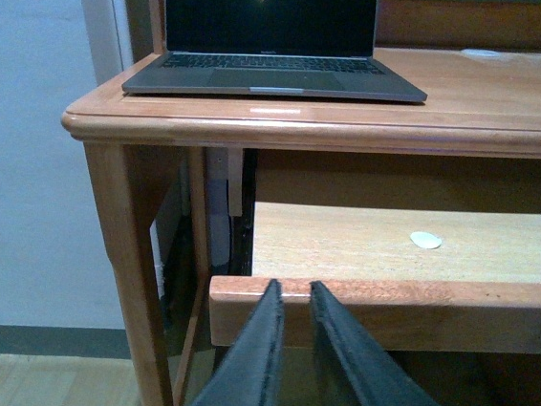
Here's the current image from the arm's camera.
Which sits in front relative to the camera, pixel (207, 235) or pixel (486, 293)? Pixel (486, 293)
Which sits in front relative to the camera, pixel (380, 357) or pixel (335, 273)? Pixel (380, 357)
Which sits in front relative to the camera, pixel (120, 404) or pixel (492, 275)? Pixel (492, 275)
